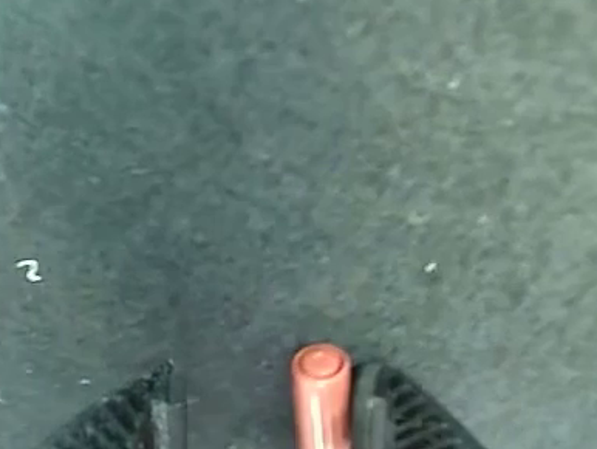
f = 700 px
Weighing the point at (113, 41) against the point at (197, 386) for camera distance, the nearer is the point at (113, 41).
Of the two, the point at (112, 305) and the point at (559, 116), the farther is the point at (112, 305).
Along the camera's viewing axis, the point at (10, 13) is 3.9 inches out.
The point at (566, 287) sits 4.3 inches from the camera.
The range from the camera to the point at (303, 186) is 4.2 inches.
